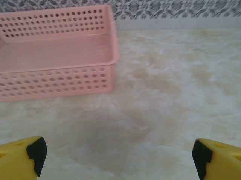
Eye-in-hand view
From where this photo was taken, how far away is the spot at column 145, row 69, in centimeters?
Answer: 34.2 centimeters.
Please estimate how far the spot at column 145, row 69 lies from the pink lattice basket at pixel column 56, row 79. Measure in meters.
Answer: 0.192 meters.
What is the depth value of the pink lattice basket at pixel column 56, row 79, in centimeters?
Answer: 25.5 centimeters.
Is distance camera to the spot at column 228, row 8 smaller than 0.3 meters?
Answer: No.
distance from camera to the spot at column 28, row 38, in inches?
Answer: 16.9 inches.
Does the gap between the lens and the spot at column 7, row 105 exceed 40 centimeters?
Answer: No.
